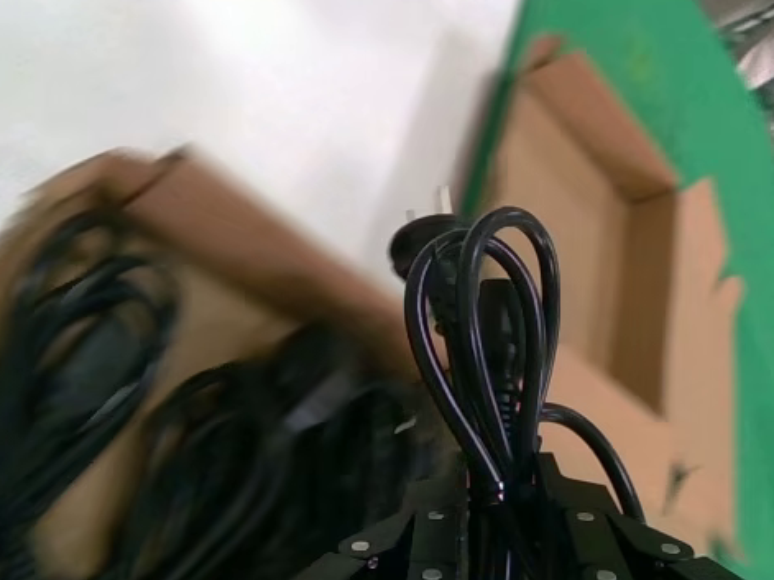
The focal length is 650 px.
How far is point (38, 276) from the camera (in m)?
0.217
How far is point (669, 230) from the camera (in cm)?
56.4
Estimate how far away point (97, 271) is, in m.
0.239
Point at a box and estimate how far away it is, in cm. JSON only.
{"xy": [649, 304], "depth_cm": 52.9}
